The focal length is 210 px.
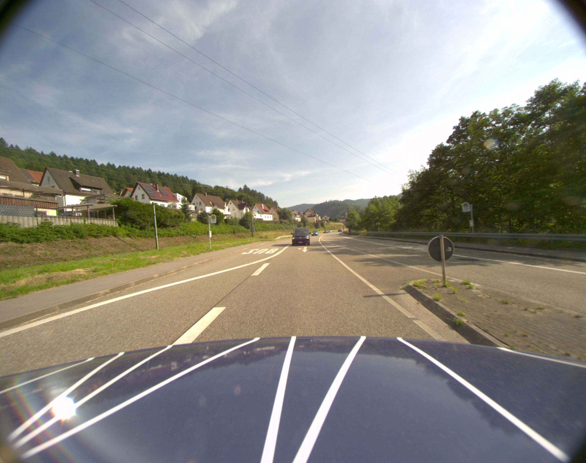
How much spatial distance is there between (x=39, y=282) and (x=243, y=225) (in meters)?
66.2

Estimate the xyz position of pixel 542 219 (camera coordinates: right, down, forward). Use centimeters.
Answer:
(1581, -89, 1309)

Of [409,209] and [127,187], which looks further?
[127,187]

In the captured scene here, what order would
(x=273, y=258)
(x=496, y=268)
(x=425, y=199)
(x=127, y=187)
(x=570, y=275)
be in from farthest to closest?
(x=127, y=187), (x=425, y=199), (x=273, y=258), (x=496, y=268), (x=570, y=275)

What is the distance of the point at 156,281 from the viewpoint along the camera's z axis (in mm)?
7507

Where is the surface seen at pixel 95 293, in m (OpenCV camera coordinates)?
(-5.70, 1.70, 5.90)

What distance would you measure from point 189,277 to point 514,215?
793 inches

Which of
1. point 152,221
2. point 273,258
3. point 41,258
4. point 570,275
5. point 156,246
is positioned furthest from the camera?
point 152,221

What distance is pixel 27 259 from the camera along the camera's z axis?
19297 mm

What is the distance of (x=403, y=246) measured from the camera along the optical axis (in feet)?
60.0

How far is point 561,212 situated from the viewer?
36.5 feet

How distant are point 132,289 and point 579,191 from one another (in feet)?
64.7

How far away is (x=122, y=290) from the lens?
6105mm

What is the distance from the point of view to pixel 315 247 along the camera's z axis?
20004mm

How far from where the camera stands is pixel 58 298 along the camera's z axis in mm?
5552

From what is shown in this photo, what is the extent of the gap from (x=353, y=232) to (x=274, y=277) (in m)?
43.3

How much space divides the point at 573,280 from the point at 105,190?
219 feet

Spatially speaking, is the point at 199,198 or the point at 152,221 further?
the point at 199,198

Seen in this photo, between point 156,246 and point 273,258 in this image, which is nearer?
point 273,258

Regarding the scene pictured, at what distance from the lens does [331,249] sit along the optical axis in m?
17.9

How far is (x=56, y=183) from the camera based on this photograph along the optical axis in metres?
39.9

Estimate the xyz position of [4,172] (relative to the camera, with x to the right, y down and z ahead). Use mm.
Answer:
(-41725, -8809, 29679)

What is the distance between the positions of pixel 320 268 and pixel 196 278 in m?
5.03
